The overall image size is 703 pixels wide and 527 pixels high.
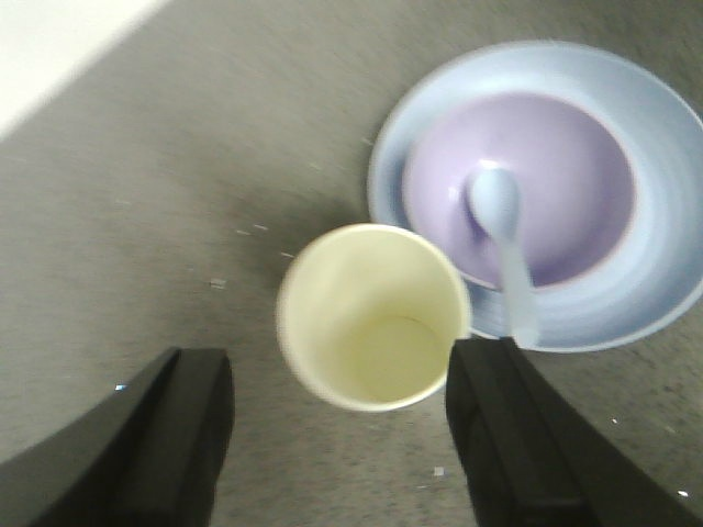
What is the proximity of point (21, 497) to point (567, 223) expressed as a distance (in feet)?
1.164

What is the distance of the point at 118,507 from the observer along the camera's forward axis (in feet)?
0.234

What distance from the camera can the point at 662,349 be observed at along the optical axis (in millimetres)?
341

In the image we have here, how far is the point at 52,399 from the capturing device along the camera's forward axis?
1.348 feet

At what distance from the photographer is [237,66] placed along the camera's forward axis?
0.496m

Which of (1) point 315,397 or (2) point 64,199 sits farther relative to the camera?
(2) point 64,199

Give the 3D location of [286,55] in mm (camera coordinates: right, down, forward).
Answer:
(-48, -167, 488)

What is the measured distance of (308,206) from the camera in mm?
426

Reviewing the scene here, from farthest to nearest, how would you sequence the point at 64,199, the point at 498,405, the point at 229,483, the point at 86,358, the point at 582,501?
the point at 64,199 > the point at 86,358 > the point at 229,483 > the point at 498,405 > the point at 582,501

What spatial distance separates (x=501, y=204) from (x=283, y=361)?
0.189 meters

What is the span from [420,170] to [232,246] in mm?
161

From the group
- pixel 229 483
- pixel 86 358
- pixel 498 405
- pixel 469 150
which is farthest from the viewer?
pixel 86 358

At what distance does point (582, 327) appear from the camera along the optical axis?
0.335 meters

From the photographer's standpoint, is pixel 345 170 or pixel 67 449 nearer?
pixel 67 449

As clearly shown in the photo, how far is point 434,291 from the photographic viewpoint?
0.289 m

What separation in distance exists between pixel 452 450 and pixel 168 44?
436 mm

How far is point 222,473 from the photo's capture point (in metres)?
0.363

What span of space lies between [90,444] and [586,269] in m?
0.292

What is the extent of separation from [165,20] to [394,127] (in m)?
0.282

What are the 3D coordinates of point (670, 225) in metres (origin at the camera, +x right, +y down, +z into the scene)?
(0.216, -0.010, 0.358)

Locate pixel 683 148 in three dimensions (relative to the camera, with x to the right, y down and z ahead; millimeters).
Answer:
(229, -62, 365)

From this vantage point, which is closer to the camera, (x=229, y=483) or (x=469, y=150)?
(x=229, y=483)

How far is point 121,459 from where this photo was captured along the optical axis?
78 mm
